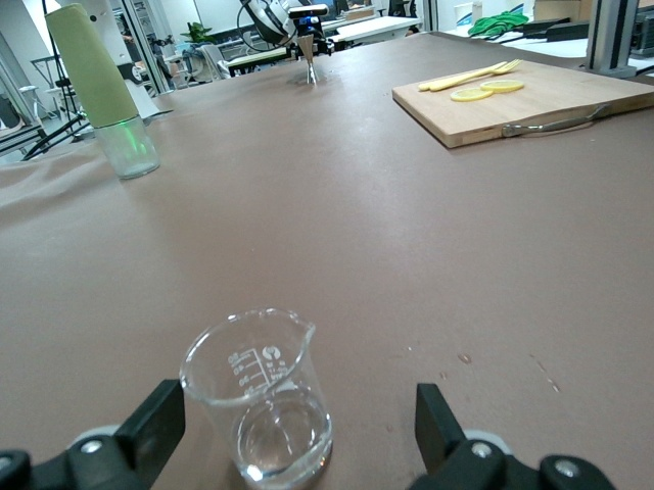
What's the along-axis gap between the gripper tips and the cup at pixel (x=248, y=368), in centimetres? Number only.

2.0

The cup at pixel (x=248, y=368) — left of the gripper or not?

Yes.

